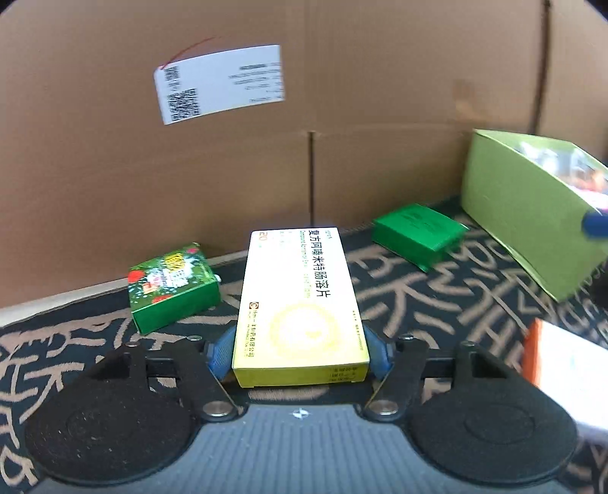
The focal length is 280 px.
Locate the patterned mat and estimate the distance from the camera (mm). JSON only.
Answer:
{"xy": [436, 300], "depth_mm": 178}

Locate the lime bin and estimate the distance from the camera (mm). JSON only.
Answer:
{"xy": [521, 212], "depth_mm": 195}

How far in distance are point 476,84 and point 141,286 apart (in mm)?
353

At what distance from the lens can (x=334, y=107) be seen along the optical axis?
0.18 meters

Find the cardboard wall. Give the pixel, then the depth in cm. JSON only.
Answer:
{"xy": [342, 113], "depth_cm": 18.8}

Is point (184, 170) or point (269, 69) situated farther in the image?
point (184, 170)

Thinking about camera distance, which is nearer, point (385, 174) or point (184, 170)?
point (184, 170)

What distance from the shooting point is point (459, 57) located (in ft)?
0.58

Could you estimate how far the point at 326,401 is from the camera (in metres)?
0.13

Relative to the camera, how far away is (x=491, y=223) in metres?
0.23

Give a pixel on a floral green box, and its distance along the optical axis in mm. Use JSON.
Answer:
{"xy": [173, 285], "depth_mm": 170}

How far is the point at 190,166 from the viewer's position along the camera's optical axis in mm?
176

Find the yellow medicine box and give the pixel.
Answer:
(302, 303)

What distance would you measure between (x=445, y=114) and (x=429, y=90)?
1.33 inches

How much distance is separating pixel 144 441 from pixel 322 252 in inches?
5.57

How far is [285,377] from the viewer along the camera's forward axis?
0.12 metres

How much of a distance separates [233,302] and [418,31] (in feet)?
0.85

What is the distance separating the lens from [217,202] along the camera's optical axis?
0.20 m

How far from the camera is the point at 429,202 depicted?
0.901ft

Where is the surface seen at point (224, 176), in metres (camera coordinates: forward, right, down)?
(0.190, -0.055, -0.057)

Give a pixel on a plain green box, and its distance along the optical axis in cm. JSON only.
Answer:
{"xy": [415, 231], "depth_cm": 21.3}

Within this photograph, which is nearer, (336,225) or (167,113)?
(167,113)

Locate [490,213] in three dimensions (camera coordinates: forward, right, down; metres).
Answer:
(0.234, 0.195, -0.043)
